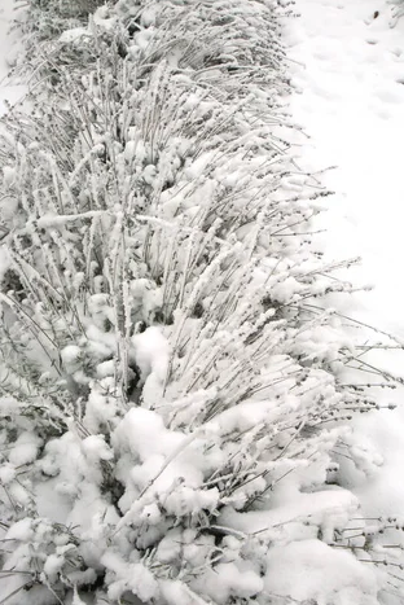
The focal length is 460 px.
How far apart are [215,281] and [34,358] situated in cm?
65

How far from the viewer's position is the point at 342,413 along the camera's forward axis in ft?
4.99

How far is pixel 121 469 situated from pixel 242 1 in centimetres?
335

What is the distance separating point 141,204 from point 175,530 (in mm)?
1161

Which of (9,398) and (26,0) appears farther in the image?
(26,0)

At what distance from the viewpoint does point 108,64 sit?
2.63 m

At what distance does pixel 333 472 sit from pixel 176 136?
1601 millimetres

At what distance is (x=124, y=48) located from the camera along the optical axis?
111 inches

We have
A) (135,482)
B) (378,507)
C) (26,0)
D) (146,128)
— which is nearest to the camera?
(135,482)

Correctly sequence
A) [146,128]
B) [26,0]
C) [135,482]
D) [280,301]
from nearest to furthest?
[135,482] → [280,301] → [146,128] → [26,0]

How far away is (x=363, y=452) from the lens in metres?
1.41

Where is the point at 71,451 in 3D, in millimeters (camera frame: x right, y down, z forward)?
(-335, 384, 1193)

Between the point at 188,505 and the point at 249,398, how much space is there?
397mm

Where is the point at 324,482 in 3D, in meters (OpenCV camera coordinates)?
(0.37, 0.55, 1.41)

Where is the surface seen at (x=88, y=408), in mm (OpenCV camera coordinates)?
(-307, 289, 1258)

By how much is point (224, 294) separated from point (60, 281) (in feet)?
1.75

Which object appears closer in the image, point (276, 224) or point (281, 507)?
point (281, 507)

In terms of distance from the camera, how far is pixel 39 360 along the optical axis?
1.50m

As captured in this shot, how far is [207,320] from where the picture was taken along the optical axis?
1.46m

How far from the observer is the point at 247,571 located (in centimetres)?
104

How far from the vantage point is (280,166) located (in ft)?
7.22

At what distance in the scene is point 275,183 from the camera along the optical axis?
2026 millimetres
